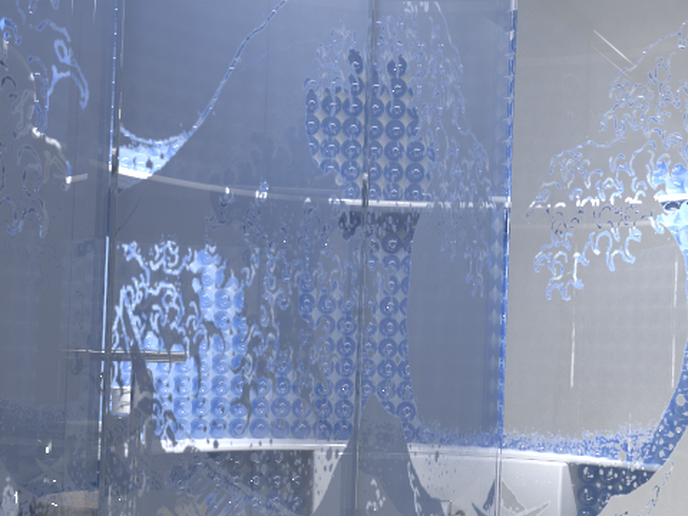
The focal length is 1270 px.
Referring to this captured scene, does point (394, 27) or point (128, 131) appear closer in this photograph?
point (128, 131)

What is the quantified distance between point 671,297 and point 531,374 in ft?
1.81

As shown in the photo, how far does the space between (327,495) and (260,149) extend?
0.94 m

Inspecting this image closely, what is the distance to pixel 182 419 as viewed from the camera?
2.77 m

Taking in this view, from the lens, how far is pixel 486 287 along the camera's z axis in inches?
170

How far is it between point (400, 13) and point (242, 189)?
98 centimetres

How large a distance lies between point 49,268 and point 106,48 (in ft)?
1.54

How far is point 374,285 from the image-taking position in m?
3.55

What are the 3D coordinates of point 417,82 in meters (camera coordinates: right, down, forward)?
(0.22, -0.52, 3.80)

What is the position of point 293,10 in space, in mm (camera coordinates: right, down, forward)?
(-123, -609, 3198)

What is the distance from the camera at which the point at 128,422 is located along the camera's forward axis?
2603 mm

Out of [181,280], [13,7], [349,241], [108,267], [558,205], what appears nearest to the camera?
[13,7]

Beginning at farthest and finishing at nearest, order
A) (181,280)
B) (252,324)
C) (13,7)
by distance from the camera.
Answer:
1. (252,324)
2. (181,280)
3. (13,7)

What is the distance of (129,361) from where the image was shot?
103 inches

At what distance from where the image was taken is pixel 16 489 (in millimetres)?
2350

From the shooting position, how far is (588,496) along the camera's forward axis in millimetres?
4182

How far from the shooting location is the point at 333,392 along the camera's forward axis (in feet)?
11.1

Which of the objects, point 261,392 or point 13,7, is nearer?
point 13,7

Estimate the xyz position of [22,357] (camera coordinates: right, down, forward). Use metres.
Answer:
(-0.58, 0.18, 2.37)

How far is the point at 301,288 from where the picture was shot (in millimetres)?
3231

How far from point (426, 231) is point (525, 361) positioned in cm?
74

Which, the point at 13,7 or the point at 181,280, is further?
the point at 181,280

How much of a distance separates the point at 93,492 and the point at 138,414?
184mm
